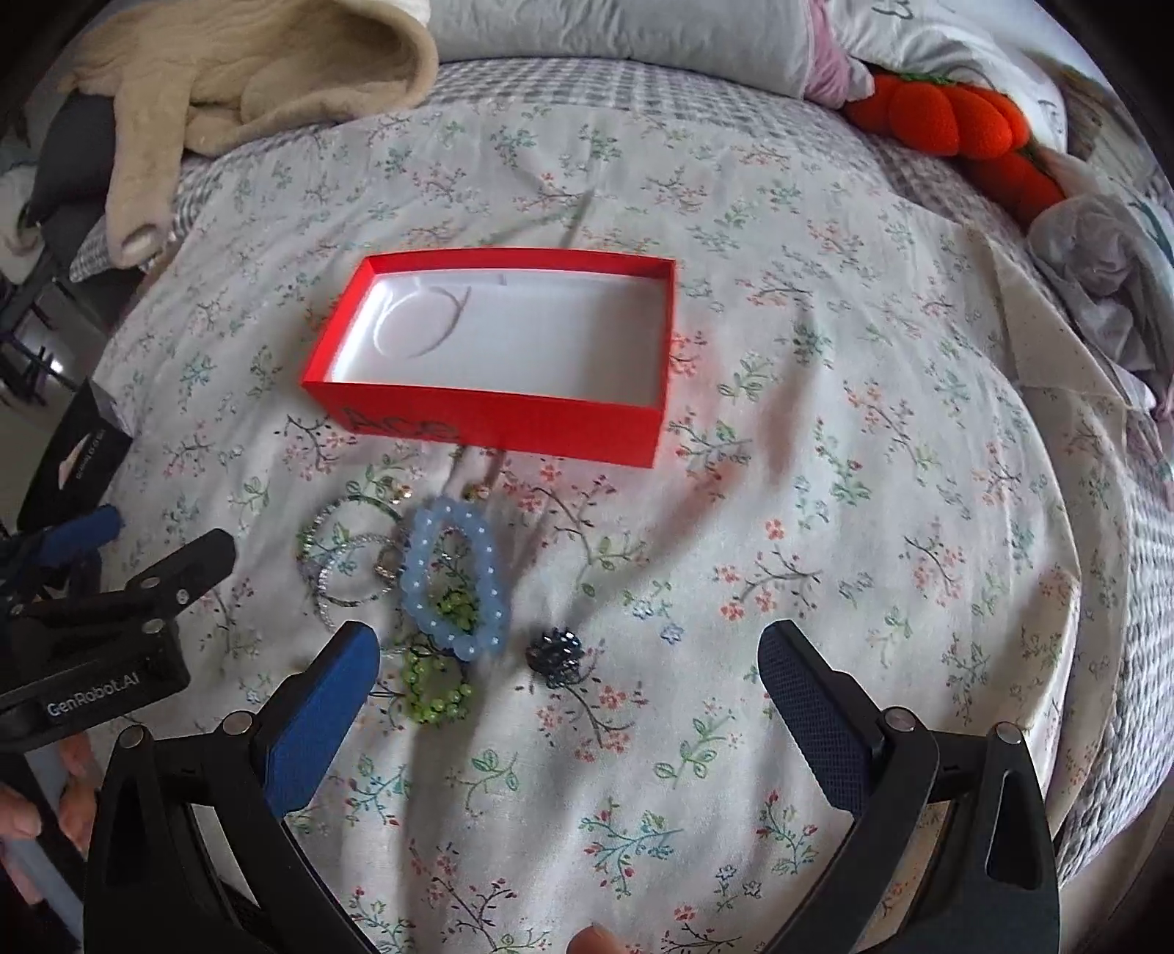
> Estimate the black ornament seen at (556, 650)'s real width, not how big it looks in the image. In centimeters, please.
About 2.5 cm across.
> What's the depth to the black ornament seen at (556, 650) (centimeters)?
Estimated at 18.5 cm.
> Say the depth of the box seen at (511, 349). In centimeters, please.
It's about 21.4 cm away.
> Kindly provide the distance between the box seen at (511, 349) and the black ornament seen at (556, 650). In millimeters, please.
About 143 mm.
